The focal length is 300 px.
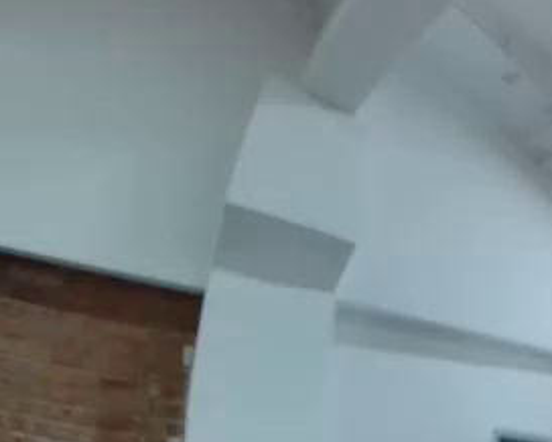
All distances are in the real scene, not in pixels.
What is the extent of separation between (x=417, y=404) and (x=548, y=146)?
2.440 meters

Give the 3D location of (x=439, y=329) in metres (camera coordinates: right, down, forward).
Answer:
(0.760, 0.495, 1.242)

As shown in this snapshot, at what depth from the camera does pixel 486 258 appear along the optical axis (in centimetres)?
140.5

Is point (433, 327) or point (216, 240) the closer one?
point (216, 240)

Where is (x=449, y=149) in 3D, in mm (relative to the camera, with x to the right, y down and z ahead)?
(980, -485, 1672)

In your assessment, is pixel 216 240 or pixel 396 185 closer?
pixel 216 240

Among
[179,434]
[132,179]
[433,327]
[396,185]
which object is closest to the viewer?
[179,434]

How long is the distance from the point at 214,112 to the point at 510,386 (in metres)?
2.095

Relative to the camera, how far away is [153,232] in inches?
39.96

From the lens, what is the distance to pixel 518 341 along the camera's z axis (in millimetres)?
1238

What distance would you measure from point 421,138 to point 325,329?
122.5 cm

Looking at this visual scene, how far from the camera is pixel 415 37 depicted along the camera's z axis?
86.2cm

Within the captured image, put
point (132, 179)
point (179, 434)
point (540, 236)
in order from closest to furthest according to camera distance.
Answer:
point (179, 434), point (132, 179), point (540, 236)

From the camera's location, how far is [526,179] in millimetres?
1953

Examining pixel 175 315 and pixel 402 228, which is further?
pixel 402 228

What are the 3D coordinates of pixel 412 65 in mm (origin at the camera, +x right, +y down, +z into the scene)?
(815, -1082, 1916)

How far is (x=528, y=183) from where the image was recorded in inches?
76.34

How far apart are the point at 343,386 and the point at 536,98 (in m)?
2.365

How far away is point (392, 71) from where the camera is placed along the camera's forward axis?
1783 millimetres

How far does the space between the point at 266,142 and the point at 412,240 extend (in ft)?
2.457

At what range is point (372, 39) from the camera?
0.929 metres

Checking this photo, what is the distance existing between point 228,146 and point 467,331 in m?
1.313

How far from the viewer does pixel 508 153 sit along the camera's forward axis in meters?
1.977
